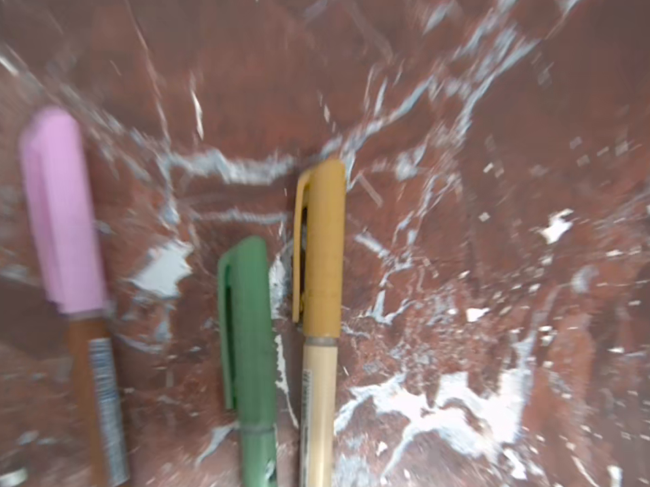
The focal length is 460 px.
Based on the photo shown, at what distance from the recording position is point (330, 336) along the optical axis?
0.508ft

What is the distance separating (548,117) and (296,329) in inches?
5.33

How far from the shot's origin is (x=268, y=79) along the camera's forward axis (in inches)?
6.85

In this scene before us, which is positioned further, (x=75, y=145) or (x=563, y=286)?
(x=563, y=286)

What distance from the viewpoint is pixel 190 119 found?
0.163 meters

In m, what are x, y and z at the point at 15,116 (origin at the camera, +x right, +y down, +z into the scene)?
(-0.102, -0.039, 0.147)

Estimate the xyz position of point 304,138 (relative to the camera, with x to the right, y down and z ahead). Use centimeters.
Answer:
(-0.8, -3.5, 17.5)

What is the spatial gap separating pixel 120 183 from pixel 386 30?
11.5 cm

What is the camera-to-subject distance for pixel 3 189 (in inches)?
5.60

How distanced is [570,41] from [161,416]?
0.219 m

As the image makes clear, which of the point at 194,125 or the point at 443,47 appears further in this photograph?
the point at 443,47

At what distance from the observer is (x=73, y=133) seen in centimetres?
14.2

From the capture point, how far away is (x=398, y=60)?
0.191 metres

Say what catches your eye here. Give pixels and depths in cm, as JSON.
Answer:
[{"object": "gold-tan cap", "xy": [318, 251], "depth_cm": 15.8}, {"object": "pink cap", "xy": [61, 215], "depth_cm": 13.6}, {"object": "green pen cap", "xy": [243, 320], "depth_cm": 14.8}, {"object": "brown pen", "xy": [104, 426], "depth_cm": 13.0}]

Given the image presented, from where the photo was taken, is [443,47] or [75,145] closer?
[75,145]

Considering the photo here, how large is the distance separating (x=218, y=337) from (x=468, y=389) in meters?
0.098

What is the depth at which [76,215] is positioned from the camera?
13.7cm

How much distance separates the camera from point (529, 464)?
0.182 metres
